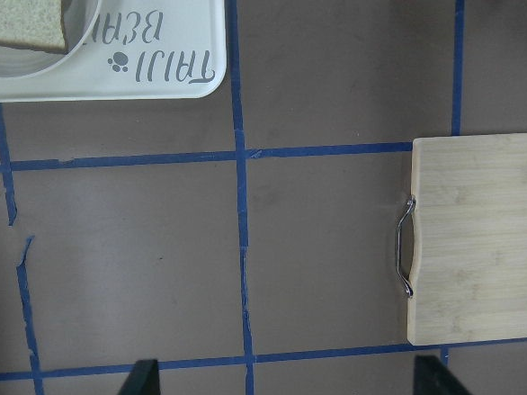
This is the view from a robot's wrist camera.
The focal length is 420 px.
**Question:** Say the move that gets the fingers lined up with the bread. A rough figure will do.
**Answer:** 0.21m left, 0.20m up

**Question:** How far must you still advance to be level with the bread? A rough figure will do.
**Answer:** 0.23m

